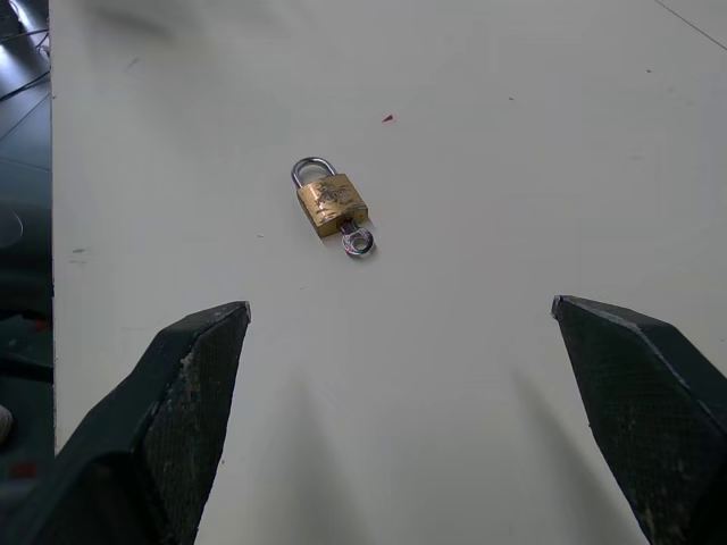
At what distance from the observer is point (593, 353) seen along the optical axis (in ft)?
0.286

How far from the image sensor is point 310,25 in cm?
26.8

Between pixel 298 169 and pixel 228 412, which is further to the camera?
pixel 298 169

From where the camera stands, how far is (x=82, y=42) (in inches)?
9.97

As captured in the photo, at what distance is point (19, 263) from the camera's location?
0.329 m

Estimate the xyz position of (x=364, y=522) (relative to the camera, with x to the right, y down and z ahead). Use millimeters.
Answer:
(2, 71, 127)

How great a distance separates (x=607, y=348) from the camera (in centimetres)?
8.2

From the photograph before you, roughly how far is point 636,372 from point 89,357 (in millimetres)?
167

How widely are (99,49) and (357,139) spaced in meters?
0.163

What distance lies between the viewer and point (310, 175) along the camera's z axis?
20.5 cm

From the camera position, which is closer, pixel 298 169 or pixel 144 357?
pixel 144 357

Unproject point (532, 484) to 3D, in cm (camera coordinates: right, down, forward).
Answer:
(4.6, 5.6, 11.7)

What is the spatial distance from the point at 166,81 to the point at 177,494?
23.4 centimetres

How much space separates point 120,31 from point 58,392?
0.216m

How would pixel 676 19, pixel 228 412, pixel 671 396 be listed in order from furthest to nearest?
1. pixel 676 19
2. pixel 228 412
3. pixel 671 396

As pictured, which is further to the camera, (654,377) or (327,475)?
(327,475)

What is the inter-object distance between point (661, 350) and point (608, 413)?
18mm

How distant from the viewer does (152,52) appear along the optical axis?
0.252 m

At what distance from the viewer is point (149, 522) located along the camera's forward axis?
0.060 metres

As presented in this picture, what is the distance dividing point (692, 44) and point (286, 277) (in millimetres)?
282

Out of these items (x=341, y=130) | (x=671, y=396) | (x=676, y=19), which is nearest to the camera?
(x=671, y=396)

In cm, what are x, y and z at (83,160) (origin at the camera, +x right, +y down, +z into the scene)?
(-12.8, -5.2, 20.7)

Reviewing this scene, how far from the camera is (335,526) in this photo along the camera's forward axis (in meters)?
0.126
